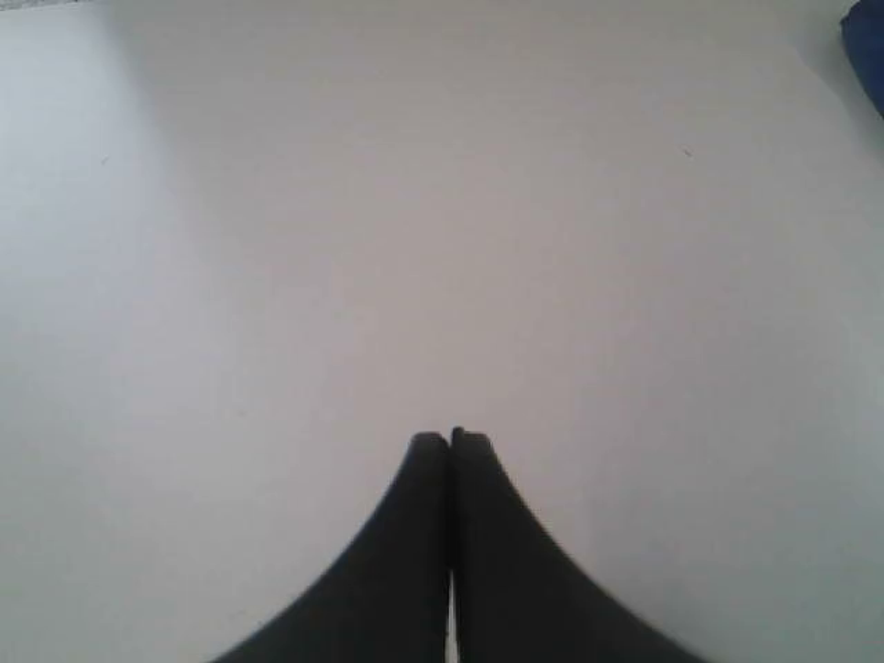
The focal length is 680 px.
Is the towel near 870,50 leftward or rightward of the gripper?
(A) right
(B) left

A

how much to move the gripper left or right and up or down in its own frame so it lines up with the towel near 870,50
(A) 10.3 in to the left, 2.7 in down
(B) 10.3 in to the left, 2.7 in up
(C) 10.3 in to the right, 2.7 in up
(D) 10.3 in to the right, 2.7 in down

C

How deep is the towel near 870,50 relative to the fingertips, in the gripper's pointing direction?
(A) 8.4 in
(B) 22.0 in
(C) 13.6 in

C

